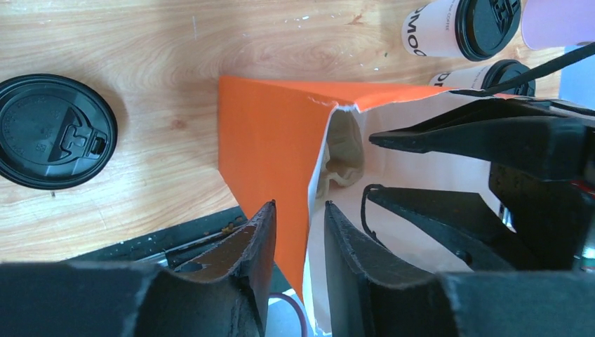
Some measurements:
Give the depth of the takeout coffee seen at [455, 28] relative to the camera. 0.34 metres
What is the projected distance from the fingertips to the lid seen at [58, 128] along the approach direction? 0.11 metres
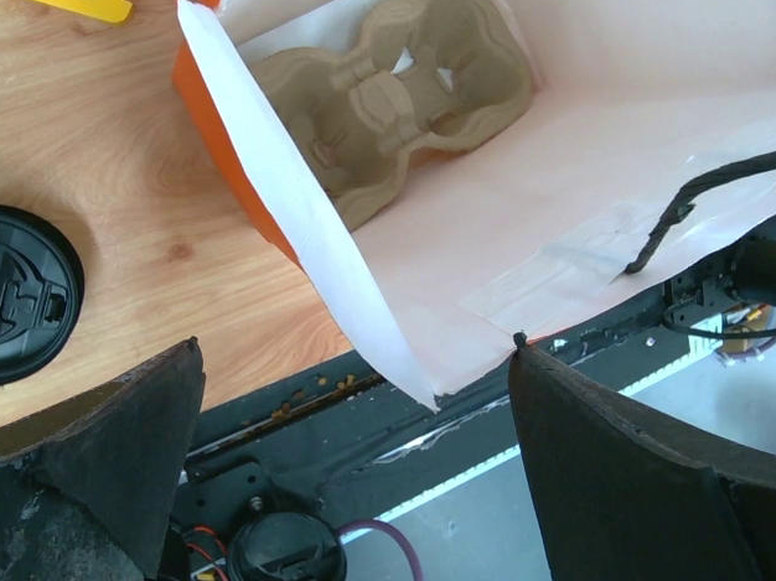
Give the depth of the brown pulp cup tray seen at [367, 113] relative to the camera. 0.31 metres
